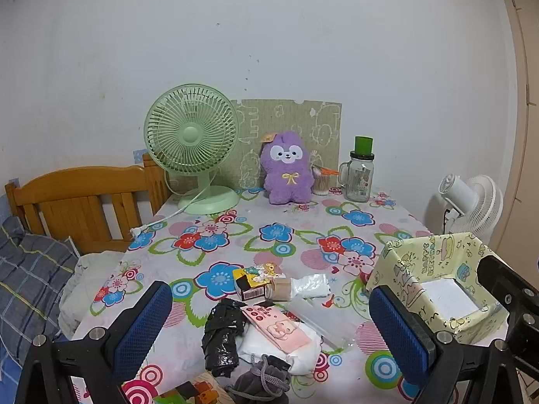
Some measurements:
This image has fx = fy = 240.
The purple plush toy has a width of 12 centimetres.
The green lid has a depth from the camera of 61 centimetres.
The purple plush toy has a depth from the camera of 64 centimetres.
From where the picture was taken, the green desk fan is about 47 centimetres away.
